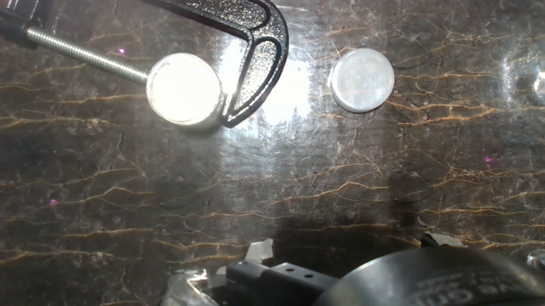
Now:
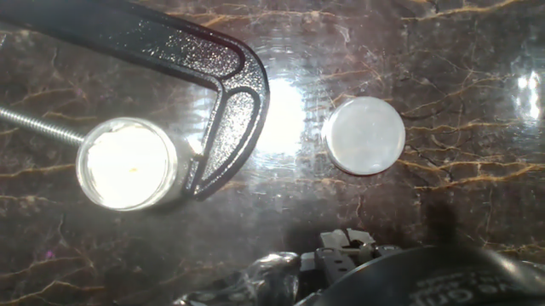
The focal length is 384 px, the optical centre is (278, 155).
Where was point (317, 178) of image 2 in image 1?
[323, 113]
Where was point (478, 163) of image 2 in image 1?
[450, 106]
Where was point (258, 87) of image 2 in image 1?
[280, 37]
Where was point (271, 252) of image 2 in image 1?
[284, 169]
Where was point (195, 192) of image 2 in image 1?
[228, 119]
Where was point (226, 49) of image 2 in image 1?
[255, 6]
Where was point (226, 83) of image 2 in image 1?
[254, 33]
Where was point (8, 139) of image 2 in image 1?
[76, 73]
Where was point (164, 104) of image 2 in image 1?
[203, 50]
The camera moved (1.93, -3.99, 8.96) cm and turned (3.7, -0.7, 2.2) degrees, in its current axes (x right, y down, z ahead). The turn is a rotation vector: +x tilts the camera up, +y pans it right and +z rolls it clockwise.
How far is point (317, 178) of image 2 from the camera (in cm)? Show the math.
Match in image 1: (323, 113)
Lens distortion: small
With the camera's turn undone = (323, 113) rotated by (-3.7, 0.7, -2.2) degrees = (326, 136)
Parallax in y = 136 - 178 = -42 px
Pixels from centre = 136 - 155 = -19 px
Depth = (focal length × move down - pixels from centre × move ahead) / parallax = (384 × (-3.99) - (-19) × 8.96) / (-42) = (-1532.16 - (-170.24)) / (-42) = -1361.92 / (-42) = 32.4 cm
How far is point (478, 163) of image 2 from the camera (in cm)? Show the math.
Match in image 1: (450, 106)
Lens distortion: small
With the camera's turn undone = (450, 106) rotated by (-3.7, 0.7, -2.2) degrees = (453, 124)
Parallax in y = 124 - 163 = -39 px
Pixels from centre = 124 - 155 = -31 px
Depth = (focal length × move down - pixels from centre × move ahead) / parallax = (384 × (-3.99) - (-31) × 8.96) / (-39) = (-1532.16 - (-277.76)) / (-39) = -1254.4 / (-39) = 32.2 cm
